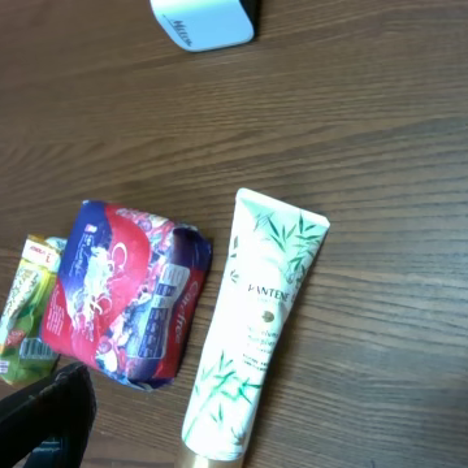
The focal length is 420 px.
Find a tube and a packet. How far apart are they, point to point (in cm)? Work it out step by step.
Tube: at (277, 234), depth ≈ 30.4 cm
Packet: at (20, 358), depth ≈ 37.8 cm
Difference across the image ≈ 26.1 cm
Depth difference = 37.8 - 30.4 = 7.4 cm
Straight-line distance = √(difference across the image² + depth difference²) = √(26.1² + 7.4²) = 27.1 cm
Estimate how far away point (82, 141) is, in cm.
46.9
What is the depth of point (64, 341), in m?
0.34
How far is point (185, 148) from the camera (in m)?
0.41
